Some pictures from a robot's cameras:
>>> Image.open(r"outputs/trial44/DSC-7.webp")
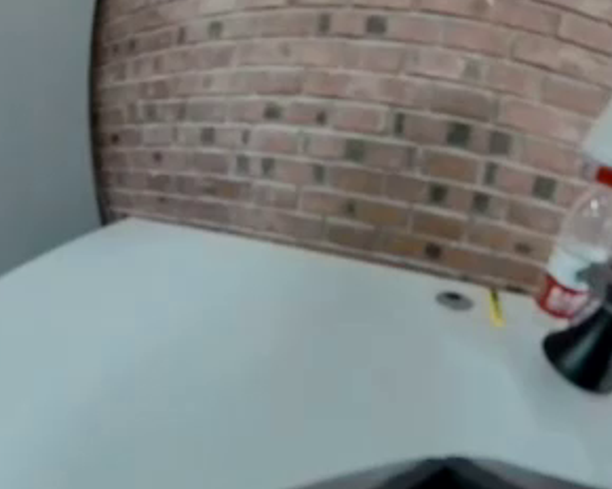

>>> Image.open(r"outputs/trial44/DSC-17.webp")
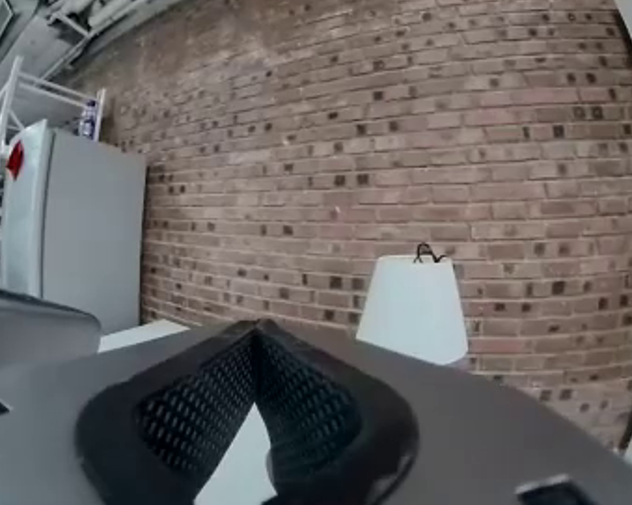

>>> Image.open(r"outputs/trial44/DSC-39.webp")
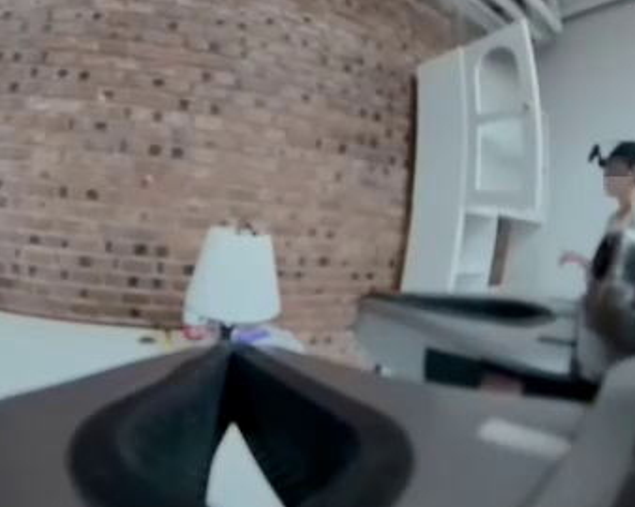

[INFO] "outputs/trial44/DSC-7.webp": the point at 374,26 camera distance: 53.9 cm
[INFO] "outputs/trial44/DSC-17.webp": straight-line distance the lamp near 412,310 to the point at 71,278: 118.5 cm
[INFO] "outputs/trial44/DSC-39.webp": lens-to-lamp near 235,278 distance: 56.1 cm
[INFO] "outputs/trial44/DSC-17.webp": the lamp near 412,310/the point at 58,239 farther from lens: The point at 58,239
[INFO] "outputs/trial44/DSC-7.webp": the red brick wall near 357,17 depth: 54.9 cm
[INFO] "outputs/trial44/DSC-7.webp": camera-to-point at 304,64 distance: 62.3 cm
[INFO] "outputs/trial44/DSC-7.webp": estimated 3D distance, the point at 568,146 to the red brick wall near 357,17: 44.9 cm
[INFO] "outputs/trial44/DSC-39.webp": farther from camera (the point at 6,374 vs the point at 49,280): The point at 49,280
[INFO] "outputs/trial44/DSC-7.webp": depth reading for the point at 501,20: 43.0 cm
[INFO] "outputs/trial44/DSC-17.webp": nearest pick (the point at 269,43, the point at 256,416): The point at 256,416
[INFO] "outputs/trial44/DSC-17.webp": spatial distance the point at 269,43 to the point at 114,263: 121.8 cm
